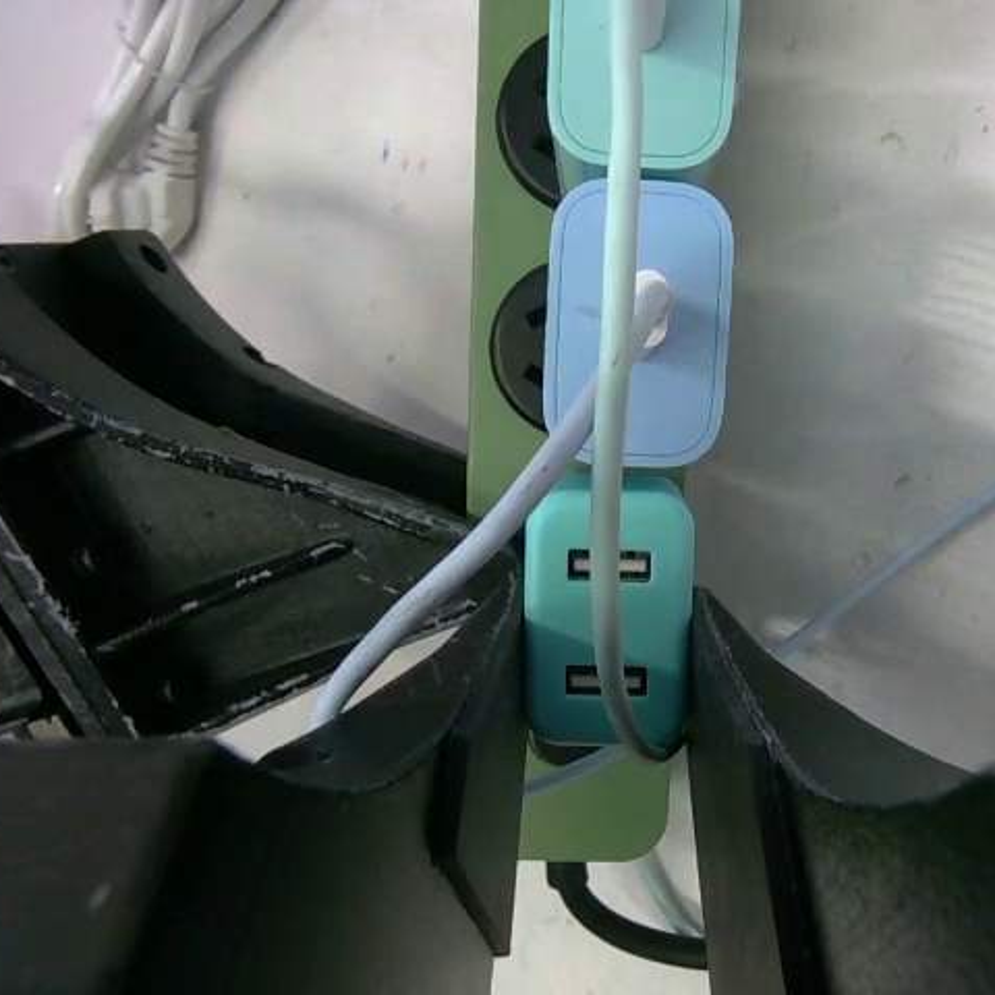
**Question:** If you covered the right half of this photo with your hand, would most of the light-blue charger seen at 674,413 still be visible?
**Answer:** no

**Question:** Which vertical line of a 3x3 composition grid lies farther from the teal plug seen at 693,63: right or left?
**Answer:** left

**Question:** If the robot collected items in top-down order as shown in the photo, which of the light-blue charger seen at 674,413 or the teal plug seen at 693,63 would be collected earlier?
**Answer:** the teal plug

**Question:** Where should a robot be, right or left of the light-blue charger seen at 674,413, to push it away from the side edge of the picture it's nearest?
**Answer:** right

